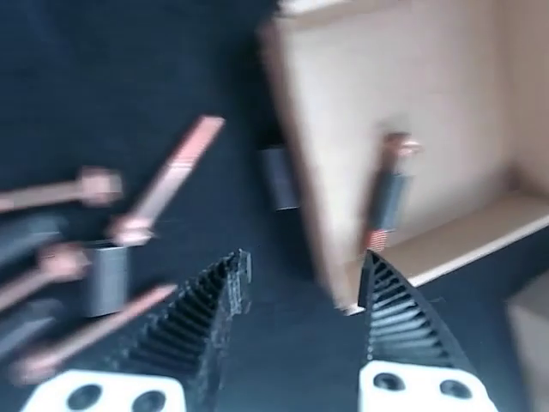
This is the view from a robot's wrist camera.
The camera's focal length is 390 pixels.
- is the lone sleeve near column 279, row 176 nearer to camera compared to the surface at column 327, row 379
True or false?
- True
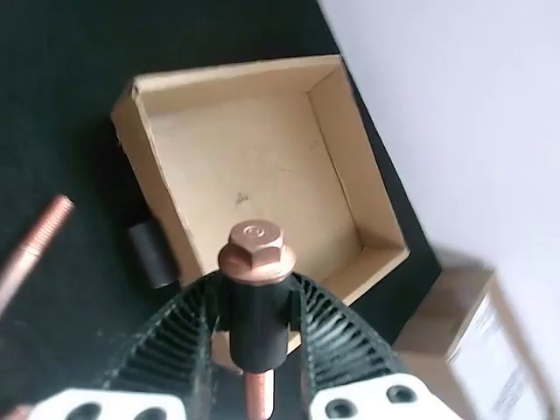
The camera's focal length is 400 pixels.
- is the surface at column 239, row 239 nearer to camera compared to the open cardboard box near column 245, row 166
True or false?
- True
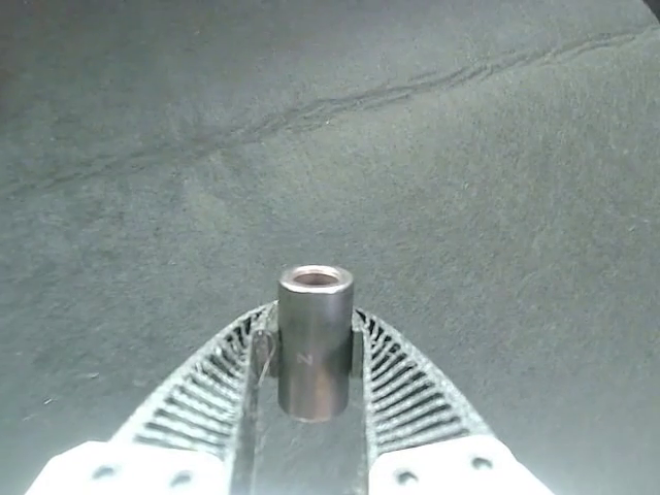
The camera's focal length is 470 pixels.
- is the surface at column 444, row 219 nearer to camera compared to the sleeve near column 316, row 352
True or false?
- False
